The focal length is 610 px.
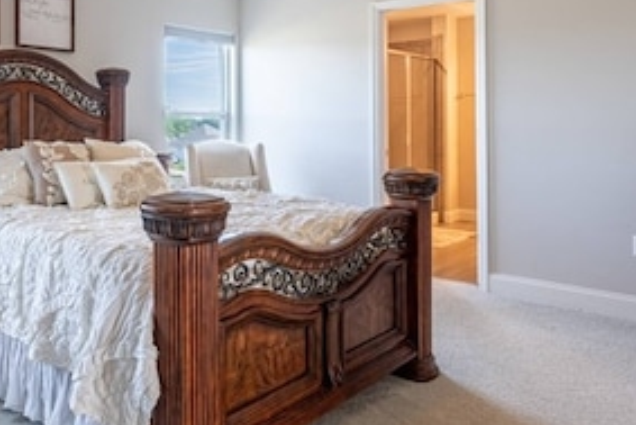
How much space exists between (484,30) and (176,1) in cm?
241

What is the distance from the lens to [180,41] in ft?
16.8

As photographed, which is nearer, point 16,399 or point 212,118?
point 16,399

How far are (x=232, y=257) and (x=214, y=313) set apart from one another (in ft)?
0.68

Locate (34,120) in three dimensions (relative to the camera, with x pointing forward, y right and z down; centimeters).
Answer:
(375, -189, -60)

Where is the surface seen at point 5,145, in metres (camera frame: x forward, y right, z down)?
(3.60, -2.01, -0.42)

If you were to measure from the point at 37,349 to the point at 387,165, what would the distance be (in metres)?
3.77

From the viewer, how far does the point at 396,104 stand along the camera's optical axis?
21.9 ft

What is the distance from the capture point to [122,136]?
4.28 metres

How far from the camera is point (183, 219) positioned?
67.8 inches

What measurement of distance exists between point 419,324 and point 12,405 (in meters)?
1.85

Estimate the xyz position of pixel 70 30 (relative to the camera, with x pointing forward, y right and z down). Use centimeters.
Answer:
(405, -179, -132)

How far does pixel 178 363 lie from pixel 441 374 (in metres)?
1.76

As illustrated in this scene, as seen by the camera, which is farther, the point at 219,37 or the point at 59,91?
the point at 219,37

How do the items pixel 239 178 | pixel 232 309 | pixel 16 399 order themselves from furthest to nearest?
pixel 239 178 > pixel 16 399 > pixel 232 309

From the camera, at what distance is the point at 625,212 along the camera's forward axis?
428cm

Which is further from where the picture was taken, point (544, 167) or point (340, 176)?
point (340, 176)

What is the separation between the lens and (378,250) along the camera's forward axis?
9.41 feet

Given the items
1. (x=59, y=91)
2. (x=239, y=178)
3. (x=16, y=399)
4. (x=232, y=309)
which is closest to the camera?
(x=232, y=309)

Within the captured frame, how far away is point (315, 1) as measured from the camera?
17.1ft

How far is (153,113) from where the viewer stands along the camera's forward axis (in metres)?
4.80

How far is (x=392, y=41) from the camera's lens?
24.9 feet

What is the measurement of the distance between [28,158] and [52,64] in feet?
3.27
